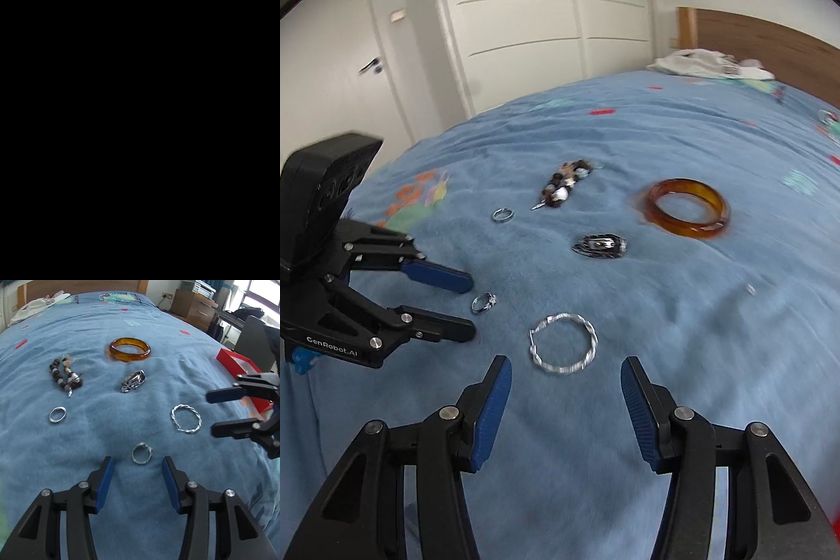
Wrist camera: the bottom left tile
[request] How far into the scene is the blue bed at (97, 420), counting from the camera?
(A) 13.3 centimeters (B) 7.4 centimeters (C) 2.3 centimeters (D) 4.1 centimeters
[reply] A
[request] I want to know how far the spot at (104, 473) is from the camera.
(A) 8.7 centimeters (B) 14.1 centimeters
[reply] A
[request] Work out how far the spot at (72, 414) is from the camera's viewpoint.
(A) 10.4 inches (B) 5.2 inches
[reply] B
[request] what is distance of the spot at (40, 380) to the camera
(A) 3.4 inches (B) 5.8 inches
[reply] B
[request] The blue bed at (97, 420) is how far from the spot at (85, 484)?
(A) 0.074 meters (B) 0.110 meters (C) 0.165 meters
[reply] A
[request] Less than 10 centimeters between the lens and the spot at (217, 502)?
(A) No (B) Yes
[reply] B
